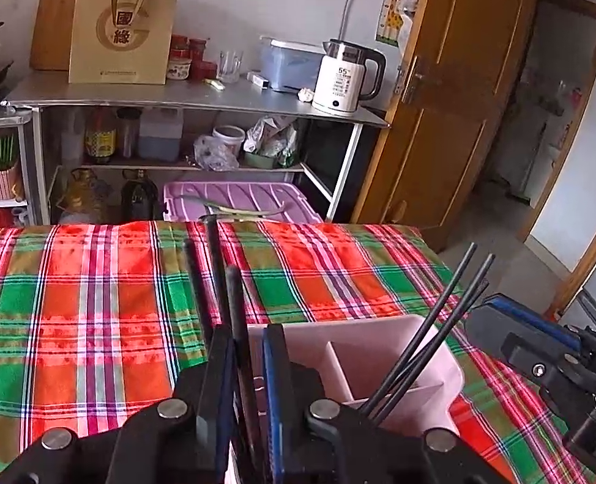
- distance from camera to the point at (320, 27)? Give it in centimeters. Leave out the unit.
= 138.9
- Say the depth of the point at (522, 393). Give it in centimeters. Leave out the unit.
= 38.7
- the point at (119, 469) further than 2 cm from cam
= Yes.
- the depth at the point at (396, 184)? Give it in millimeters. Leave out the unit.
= 1492
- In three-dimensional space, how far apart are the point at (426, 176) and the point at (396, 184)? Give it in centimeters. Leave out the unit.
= 19.4
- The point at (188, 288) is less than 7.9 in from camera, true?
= No.
